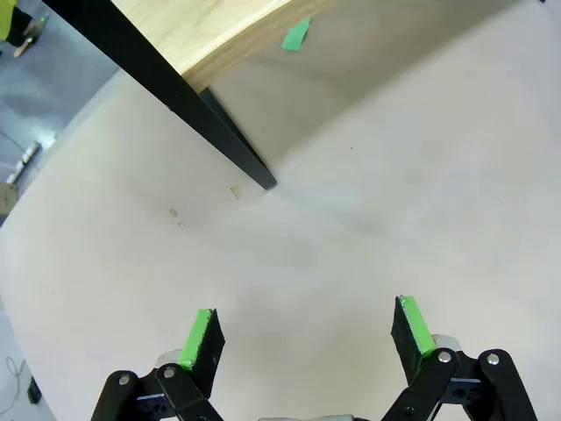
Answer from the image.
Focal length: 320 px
From the viewpoint of this photo, the point at x=330, y=136 is 9.8 inches away.
The z-distance from the camera to the point at x=203, y=390 is 4.0 inches.
Of the point at x=323, y=374 and the point at x=114, y=270, the camera is closer to the point at x=323, y=374.
